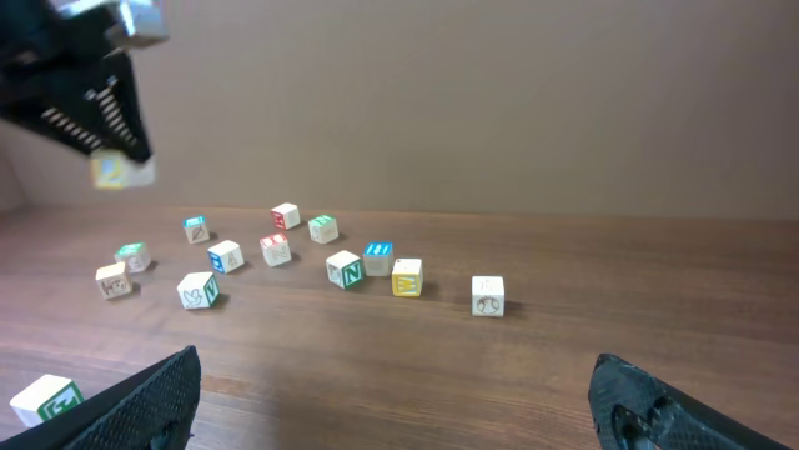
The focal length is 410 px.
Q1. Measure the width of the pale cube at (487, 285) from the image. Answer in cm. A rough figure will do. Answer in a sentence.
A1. Side to side, the width of the pale cube at (487, 285) is about 3 cm.

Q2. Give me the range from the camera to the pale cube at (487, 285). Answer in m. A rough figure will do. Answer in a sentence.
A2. Along the camera's viewing axis, the pale cube at (487, 285) is 0.40 m out.

